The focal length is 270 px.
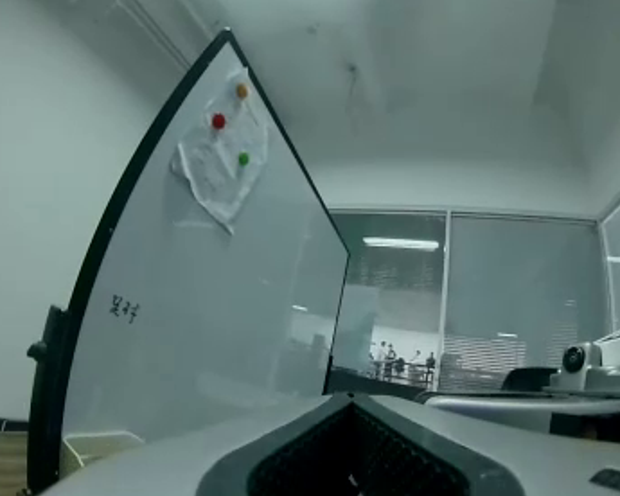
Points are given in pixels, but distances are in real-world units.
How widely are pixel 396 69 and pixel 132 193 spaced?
8.761 ft

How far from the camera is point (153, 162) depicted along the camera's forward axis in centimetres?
38.5

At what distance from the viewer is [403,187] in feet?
7.380

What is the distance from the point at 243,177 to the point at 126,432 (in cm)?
52.7

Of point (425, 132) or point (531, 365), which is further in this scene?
point (425, 132)

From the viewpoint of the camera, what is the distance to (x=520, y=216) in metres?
1.761

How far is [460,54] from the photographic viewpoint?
1.871 meters

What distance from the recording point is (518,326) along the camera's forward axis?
1512 mm

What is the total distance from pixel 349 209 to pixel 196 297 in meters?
1.998

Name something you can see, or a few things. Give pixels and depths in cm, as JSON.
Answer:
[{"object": "whiteboard", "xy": [211, 302], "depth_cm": 53.1}]

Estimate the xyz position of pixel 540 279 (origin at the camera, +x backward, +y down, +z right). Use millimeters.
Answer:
(-1551, 217, 1664)

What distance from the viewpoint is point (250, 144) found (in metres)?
0.603

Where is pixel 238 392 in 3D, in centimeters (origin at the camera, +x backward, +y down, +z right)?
(-61.7, 35.4, -18.4)

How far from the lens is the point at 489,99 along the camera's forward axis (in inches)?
84.49

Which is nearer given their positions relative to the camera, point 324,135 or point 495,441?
point 495,441

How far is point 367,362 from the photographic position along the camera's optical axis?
1859 millimetres

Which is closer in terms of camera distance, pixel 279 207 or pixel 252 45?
pixel 279 207

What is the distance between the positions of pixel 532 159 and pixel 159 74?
349.6 centimetres
